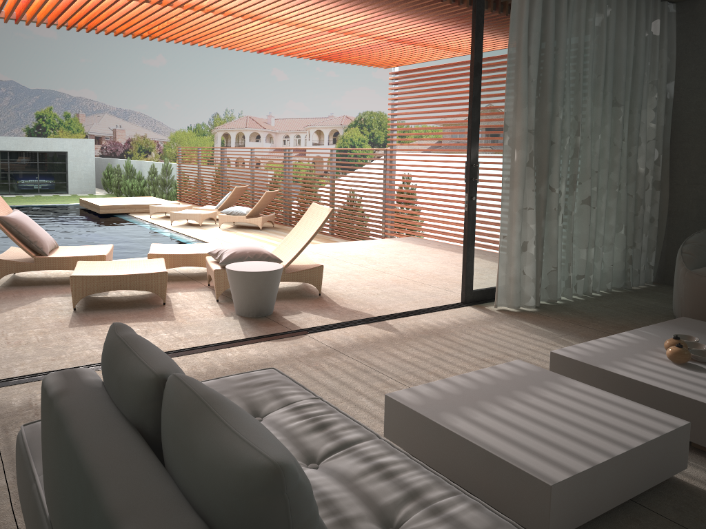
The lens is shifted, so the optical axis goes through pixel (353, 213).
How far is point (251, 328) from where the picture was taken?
464 centimetres

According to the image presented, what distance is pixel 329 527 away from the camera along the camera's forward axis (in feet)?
4.93

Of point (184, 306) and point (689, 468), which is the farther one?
point (184, 306)

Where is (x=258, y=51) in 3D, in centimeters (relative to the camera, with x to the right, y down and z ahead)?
(-137, -237, 889)

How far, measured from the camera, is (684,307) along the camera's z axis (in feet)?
16.1

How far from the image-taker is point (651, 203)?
6403mm

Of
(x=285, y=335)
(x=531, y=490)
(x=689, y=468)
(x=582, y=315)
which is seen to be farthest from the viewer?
(x=582, y=315)

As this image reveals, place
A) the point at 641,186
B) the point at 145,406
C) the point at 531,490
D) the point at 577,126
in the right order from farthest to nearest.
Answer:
1. the point at 641,186
2. the point at 577,126
3. the point at 531,490
4. the point at 145,406

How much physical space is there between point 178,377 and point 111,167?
31.4m

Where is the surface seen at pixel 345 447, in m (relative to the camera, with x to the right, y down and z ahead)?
(-0.02, 0.74, 1.92)

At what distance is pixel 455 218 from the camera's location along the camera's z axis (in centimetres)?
916

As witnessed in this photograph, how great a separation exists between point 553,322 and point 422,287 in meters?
1.56

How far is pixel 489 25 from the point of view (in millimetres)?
5344

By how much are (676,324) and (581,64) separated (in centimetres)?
255

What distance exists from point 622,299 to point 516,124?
81.4 inches

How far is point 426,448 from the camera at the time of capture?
8.25ft

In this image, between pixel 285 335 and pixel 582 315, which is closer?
pixel 285 335

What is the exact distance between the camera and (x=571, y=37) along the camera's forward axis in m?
5.49

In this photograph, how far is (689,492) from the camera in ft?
8.01

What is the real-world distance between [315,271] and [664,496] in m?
3.70

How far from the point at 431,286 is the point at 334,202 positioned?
6.02 metres

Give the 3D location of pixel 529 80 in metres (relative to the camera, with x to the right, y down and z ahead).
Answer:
(1.49, -1.12, 5.16)

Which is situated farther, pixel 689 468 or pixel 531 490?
pixel 689 468
